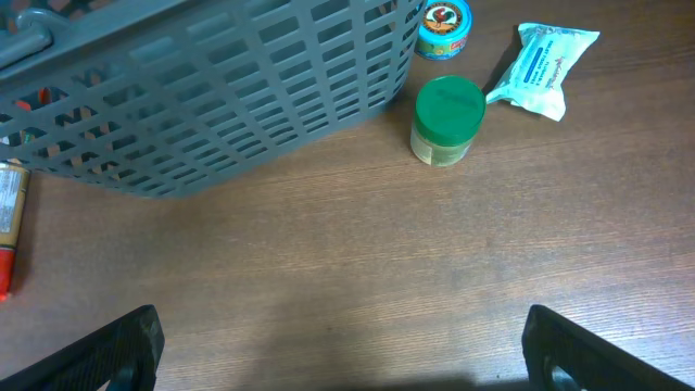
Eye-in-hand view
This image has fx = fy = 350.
Input: Trimming the picture from its left side, which would disappear sooner: the green-lidded jar near (450, 104) or the white-green packet near (556, 45)?
Output: the green-lidded jar
Input: Sideways bump of the green-lidded jar near (450, 104) with the gripper: leading edge is left or right, camera view?
Output: right
Input: Which way should the white-green packet near (556, 45) slide to reach the farther side edge of the photo, left or right?
Output: left
